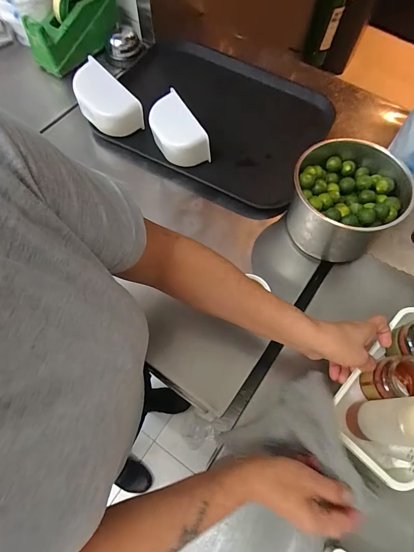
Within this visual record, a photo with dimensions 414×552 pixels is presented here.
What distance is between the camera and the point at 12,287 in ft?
0.648

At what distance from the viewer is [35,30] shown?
663 mm

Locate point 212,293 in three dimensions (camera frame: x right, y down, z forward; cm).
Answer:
(0.7, 2.2, 38.3)

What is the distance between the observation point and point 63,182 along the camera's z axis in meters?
0.231

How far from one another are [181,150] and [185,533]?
0.561 metres

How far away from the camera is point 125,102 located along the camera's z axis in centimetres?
59.6

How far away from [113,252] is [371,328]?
1.079 ft

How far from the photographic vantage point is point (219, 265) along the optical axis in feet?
1.245

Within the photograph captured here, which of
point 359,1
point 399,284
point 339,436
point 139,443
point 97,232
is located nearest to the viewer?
point 97,232

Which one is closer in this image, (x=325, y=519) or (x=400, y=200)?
(x=325, y=519)

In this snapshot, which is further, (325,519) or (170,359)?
(170,359)

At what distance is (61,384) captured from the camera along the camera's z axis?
220 mm

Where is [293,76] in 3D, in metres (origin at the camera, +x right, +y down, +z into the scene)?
(0.213, -0.486, 0.776)

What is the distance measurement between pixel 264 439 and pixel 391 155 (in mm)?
479

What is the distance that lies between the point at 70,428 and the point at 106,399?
0.032 m

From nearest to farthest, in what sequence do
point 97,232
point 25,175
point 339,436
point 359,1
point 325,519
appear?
point 25,175 → point 97,232 → point 325,519 → point 339,436 → point 359,1

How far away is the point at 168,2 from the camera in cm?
92.1

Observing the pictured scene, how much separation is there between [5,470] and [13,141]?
201mm

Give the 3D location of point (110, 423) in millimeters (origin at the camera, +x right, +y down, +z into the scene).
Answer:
(-78, 121, 253)

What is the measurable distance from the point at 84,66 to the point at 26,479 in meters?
0.673

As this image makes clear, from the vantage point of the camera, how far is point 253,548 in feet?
1.234

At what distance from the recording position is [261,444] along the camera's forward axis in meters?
0.397

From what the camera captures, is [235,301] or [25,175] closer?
[25,175]
